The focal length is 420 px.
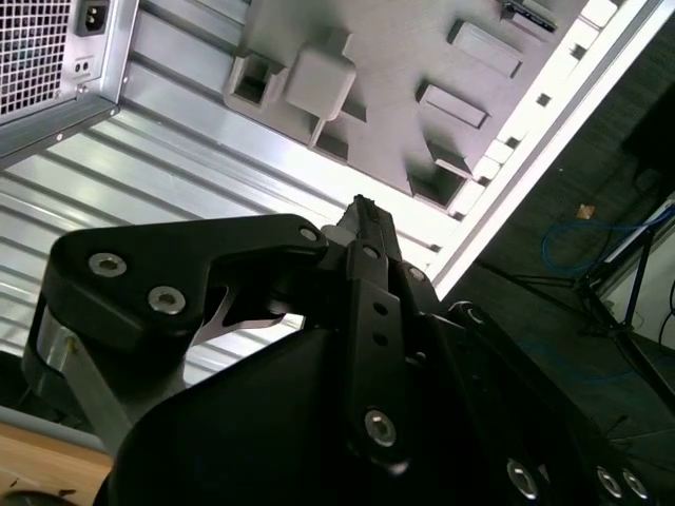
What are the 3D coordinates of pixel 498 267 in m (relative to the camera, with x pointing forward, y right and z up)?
(1.397, 0.543, -0.059)

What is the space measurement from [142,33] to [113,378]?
0.335 m

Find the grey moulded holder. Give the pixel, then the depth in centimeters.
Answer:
[390, 94], 33.2 centimeters

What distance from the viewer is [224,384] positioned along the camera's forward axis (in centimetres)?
6.9

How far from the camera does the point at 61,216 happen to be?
16.24 inches

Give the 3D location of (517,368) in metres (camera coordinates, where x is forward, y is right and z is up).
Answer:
(0.106, 0.046, -0.030)

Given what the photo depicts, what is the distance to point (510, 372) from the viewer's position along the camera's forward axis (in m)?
0.105

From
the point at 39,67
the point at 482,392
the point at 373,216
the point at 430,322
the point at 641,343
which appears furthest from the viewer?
the point at 641,343

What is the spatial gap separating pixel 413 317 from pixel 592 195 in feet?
4.516

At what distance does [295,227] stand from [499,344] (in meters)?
0.065

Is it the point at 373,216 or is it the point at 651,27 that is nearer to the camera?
the point at 373,216

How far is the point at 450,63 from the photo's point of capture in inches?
12.51

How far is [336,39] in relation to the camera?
0.310m

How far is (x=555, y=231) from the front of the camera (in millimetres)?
1318

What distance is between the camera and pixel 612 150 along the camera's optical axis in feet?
3.843

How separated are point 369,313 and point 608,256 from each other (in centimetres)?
123.6

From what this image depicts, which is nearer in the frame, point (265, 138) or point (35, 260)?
point (265, 138)

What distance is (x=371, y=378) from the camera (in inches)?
2.95
